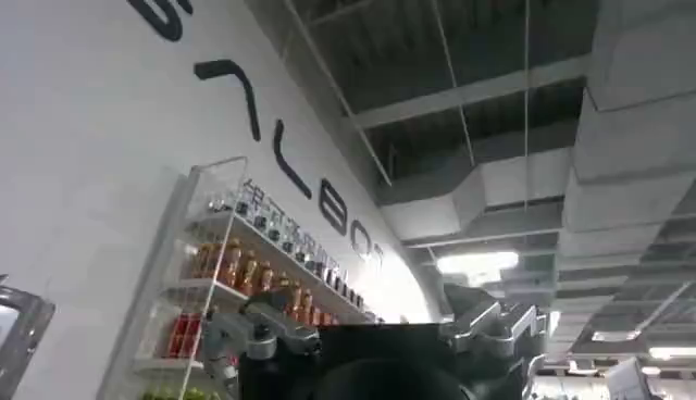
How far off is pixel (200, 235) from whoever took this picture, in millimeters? Approximately 1610 mm.
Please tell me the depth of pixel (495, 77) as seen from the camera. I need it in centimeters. Estimated at 270.4 cm.
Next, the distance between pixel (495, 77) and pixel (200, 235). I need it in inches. I'd say 92.4 in.
